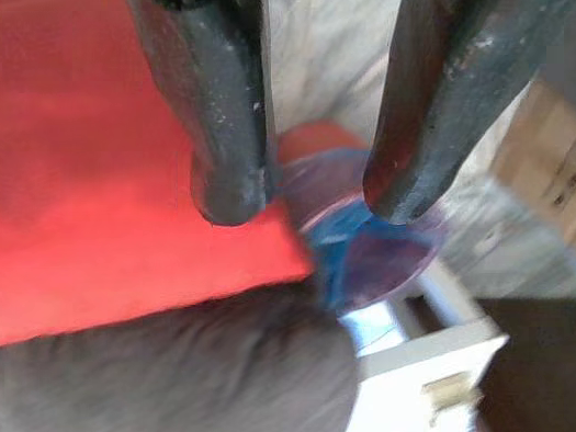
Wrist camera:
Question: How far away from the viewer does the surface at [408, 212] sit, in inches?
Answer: 3.6 inches.

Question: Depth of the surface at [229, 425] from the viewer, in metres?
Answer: 0.248 metres.

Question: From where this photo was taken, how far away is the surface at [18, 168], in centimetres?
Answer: 19.7 centimetres.

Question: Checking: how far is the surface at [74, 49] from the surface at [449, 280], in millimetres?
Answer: 851 millimetres.

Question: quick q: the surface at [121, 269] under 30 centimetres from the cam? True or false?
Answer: True.

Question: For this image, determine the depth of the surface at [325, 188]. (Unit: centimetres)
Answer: 58.9 centimetres.

